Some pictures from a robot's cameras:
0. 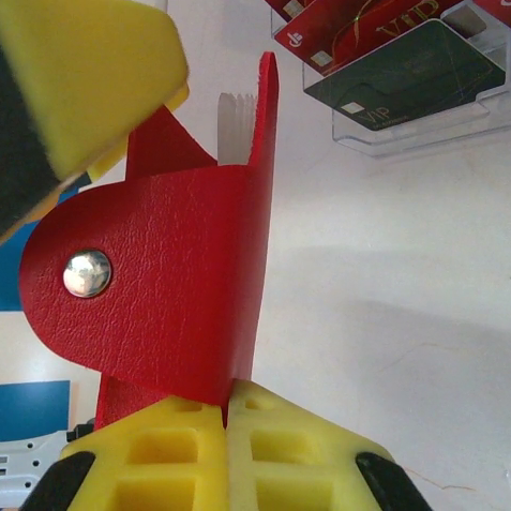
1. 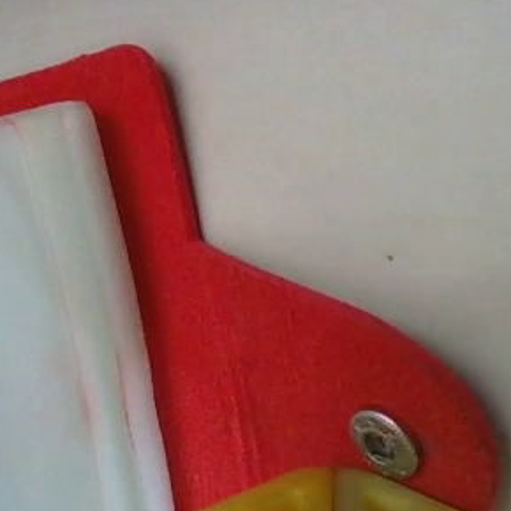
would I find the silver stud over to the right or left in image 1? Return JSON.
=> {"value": "right"}
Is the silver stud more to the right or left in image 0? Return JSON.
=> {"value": "left"}
